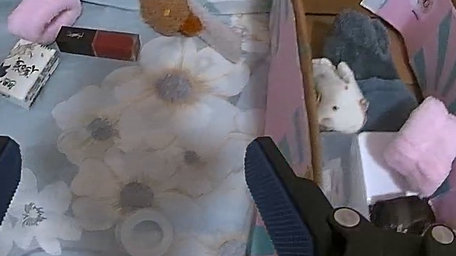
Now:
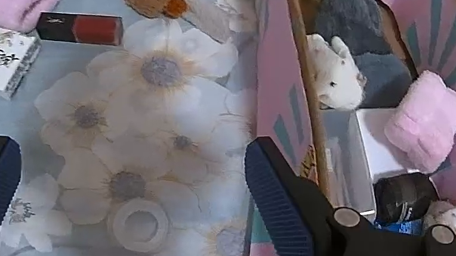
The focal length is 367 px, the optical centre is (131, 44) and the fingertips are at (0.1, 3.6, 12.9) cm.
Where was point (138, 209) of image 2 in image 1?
[145, 218]
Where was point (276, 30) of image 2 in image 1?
[286, 52]
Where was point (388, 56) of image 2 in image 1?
[394, 81]
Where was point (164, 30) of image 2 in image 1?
[179, 47]
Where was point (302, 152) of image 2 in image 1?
[301, 171]
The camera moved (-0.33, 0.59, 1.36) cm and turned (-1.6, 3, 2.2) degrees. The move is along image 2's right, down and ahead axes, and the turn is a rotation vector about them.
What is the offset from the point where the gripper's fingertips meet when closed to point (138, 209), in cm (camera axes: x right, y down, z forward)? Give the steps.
In image 1: (145, 218)
Lens distortion: too large to triangulate
Depth by eye ≈ 25.0 cm
Right of the camera ≈ 0.5 cm
Down from the camera ≈ 12.1 cm
Offset = (right, down, depth) - fingertips = (0.5, 12.1, 25.0) - (0.1, 3.6, 12.9) = (0.4, 8.5, 12.1) cm
Between the fingers? no
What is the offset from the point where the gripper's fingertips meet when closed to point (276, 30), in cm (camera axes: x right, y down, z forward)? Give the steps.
In image 1: (286, 52)
Lens distortion: significant, but it mostly cancels in the depth
Without the rotation = (286, 52) rotated by (1.6, -3, -2.2) degrees = (264, 36)
Disparity in x = 264 - 276 = -12 px
Pixels from centre = 264 - 131 = 133 px
Depth = (focal length × move right - pixels from centre × move ahead) / disparity = (367 × (-0.33) - 133 × 1.36) / (-12) = (-121.11 - 180.88) / (-12) = -301.99 / (-12) = 25.2 cm
Right of the camera ≈ 10.5 cm
Down from the camera ≈ -1.0 cm
Offset = (right, down, depth) - fingertips = (10.5, -1.0, 25.2) - (0.1, 3.6, 12.9) = (10.4, -4.6, 12.3) cm
Between the fingers? no
